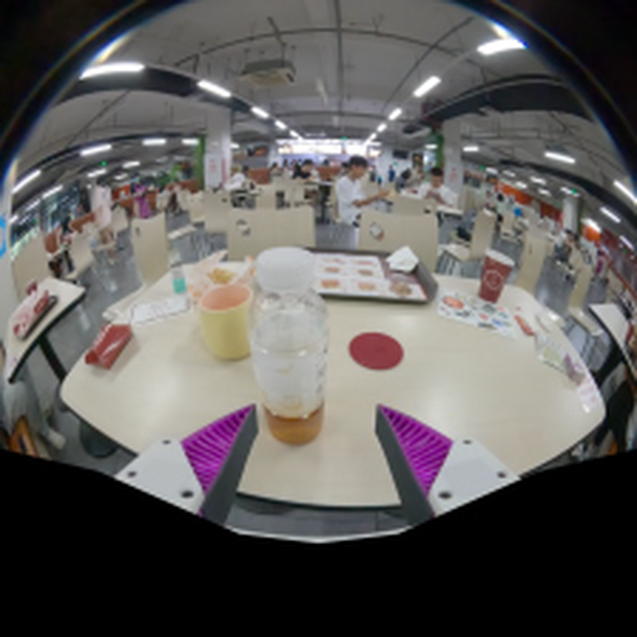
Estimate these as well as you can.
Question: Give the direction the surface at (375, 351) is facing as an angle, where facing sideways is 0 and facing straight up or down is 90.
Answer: 89°

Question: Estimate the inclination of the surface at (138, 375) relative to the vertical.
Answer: 90°

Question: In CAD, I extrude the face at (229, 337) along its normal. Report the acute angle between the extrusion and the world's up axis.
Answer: 84°

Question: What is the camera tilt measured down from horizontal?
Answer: 34°

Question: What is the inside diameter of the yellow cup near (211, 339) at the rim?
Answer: 8.0 cm

